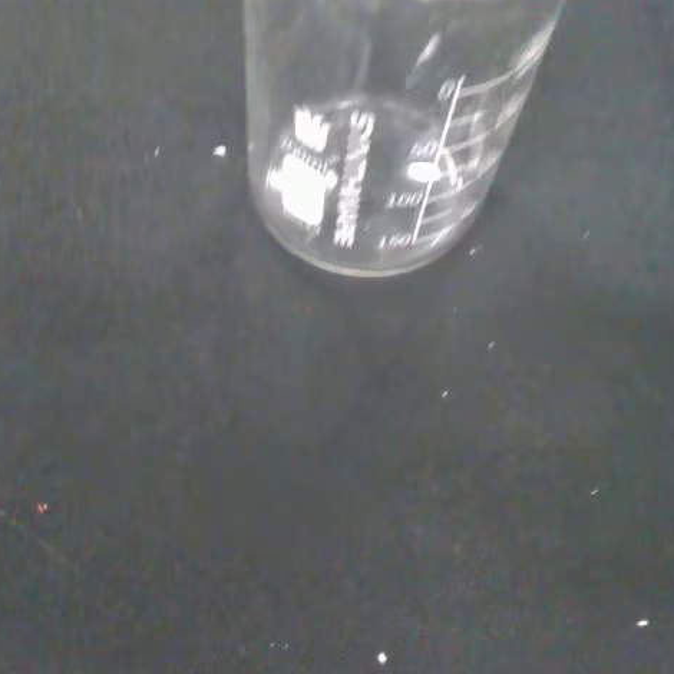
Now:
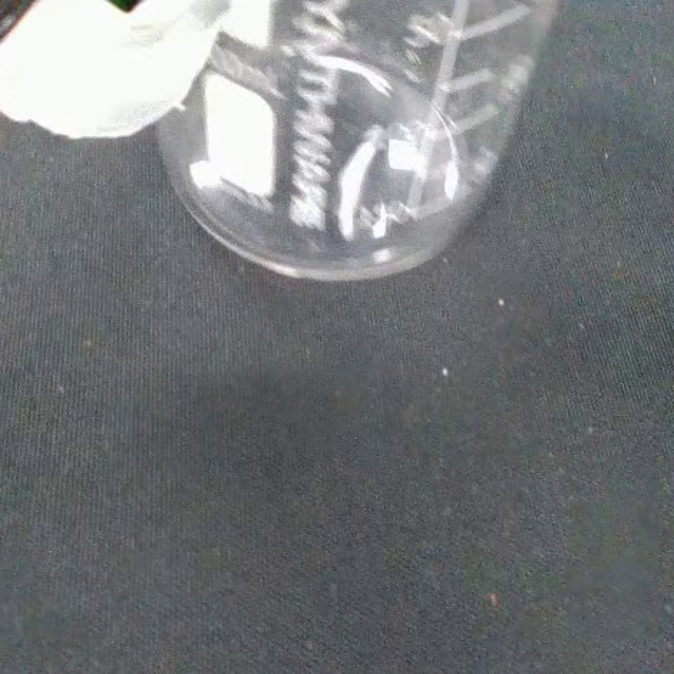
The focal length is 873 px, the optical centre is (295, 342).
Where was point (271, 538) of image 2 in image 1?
[317, 499]
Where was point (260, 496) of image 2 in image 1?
[311, 471]
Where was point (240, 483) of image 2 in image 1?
[299, 461]
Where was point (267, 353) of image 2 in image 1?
[324, 369]
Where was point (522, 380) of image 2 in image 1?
[500, 403]
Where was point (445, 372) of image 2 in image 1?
[446, 392]
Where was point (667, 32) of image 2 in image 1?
[661, 121]
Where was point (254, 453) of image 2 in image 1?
[310, 441]
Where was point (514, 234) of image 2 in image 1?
[511, 289]
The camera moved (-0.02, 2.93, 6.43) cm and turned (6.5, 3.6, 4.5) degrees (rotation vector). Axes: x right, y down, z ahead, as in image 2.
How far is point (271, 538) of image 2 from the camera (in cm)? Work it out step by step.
Same point in image 1: (317, 499)
Lens distortion: small
With the camera's turn undone = (317, 499) rotated by (-6.5, -3.6, -4.5) degrees = (279, 604)
Parallax in y = 604 − 538 = 66 px
Pixels from centre = 604 − 342 = 262 px
Depth = (focal length × move down − pixels from centre × move ahead) / parallax = (873 × 2.93 − 262 × 6.43) / 66 = (2557.89 − 1684.66) / 66 = 873.23 / 66 = 13.2 cm
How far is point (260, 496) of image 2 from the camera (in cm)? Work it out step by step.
Same point in image 1: (311, 471)
Lens distortion: small
With the camera's turn undone = (311, 471) rotated by (-6.5, -3.6, -4.5) degrees = (270, 575)
Parallax in y = 575 − 496 = 79 px
Pixels from centre = 575 − 342 = 233 px
Depth = (focal length × move down − pixels from centre × move ahead) / parallax = (873 × 2.93 − 233 × 6.43) / 79 = (2557.89 − 1498.19) / 79 = 1059.7 / 79 = 13.4 cm
